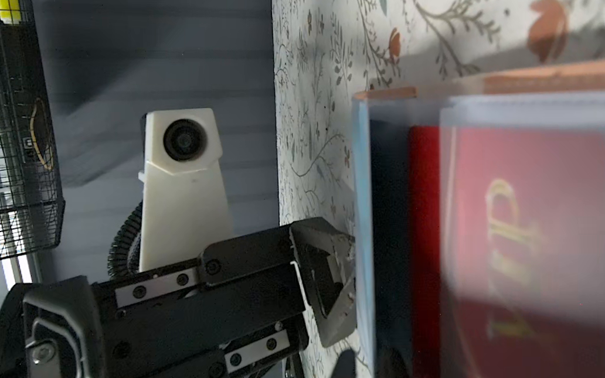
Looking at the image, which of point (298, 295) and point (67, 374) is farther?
point (298, 295)

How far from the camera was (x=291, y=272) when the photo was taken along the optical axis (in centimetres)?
24.1

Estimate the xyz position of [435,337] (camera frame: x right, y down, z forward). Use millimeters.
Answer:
(33, 34, 97)

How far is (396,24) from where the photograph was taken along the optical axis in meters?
0.14

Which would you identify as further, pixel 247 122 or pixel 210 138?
pixel 247 122

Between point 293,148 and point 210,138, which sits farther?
point 293,148

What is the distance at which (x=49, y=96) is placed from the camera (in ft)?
2.00

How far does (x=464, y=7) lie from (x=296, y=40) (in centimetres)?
29.2

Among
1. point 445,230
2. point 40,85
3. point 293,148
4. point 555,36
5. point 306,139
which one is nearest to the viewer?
point 555,36

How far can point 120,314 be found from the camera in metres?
0.22

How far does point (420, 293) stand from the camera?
10.1 cm

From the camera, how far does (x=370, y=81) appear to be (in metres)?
0.17

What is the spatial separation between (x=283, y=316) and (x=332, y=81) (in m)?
0.13

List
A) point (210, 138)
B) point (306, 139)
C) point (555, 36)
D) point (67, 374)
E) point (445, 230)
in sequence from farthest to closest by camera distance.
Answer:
point (306, 139) → point (210, 138) → point (67, 374) → point (445, 230) → point (555, 36)

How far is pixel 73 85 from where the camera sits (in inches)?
23.96

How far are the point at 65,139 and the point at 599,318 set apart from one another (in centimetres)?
69.6

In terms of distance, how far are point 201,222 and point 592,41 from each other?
8.49 inches

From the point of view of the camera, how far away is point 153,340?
21.0 centimetres

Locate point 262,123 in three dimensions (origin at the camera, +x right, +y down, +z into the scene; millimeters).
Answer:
(-61, -102, 663)

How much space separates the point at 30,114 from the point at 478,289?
51.8cm

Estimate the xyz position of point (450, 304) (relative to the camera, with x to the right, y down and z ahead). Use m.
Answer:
(0.034, 0.025, 0.089)

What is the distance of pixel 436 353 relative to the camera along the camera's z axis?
97 millimetres
